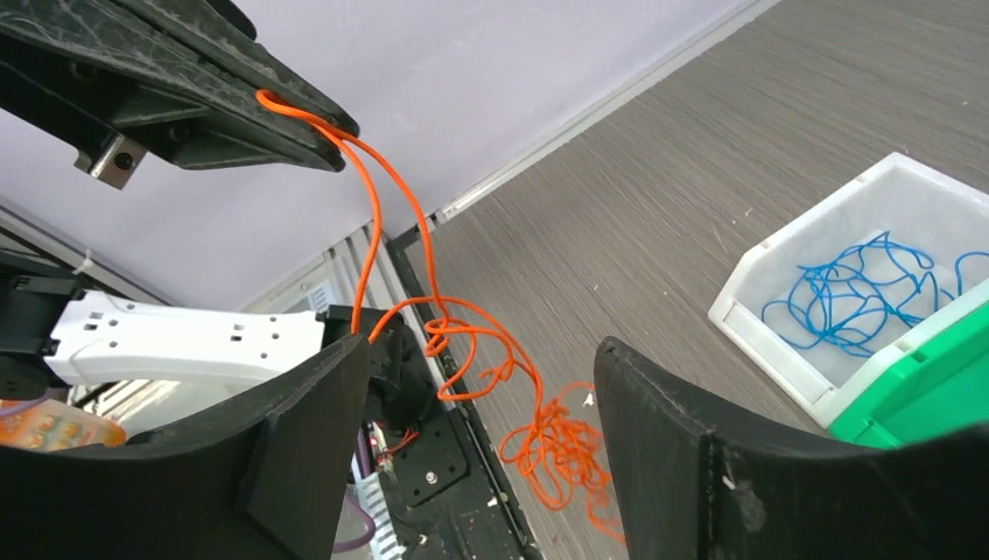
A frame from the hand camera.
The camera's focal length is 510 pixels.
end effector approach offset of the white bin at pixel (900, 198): 21.9 centimeters
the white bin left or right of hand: Right
